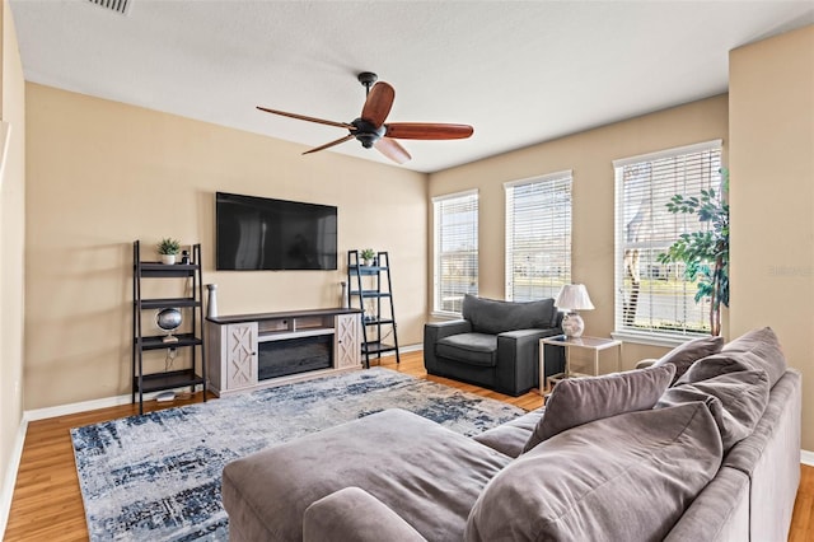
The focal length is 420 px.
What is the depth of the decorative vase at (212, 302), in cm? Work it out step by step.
Endpoints: (211, 283), (212, 317)
True span ~ 35.2 cm
Apparent span = sqrt((212 - 211)**2 + (317 - 283)**2) = 34 px
Depth = focal length * true span / apparent span = 420 * 35.2 / 34 = 434.8 cm
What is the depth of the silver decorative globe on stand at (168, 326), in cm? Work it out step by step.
Endpoints: (169, 307), (169, 342)
True span ~ 32.2 cm
Apparent span = 342 - 307 = 35 px
Depth = focal length * true span / apparent span = 420 * 32.2 / 35 = 386.4 cm
